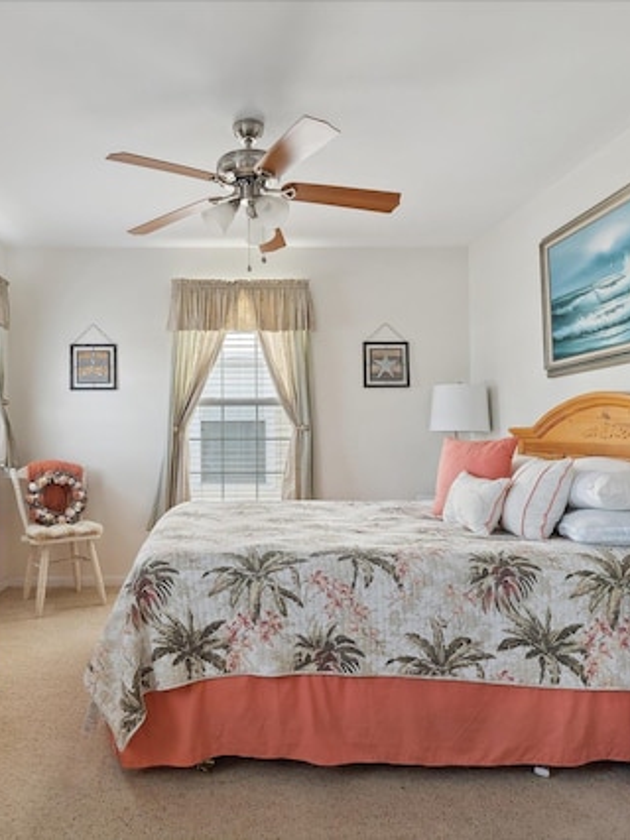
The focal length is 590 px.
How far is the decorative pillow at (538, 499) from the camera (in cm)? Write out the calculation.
Edge pixels: (538, 458), (538, 540)
Physical size: about 33.3 cm
Apparent size = 540 - 458 = 82 px
Distance = focal length * physical size / apparent size = 590 * 33.3 / 82 = 239.6 cm
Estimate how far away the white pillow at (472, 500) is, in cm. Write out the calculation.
Edge pixels: (500, 478), (482, 536)
Physical size: about 26.3 cm
Apparent size = sqrt((500 - 482)^2 + (536 - 478)^2) = 61 px
Distance = focal length * physical size / apparent size = 590 * 26.3 / 61 = 254.4 cm
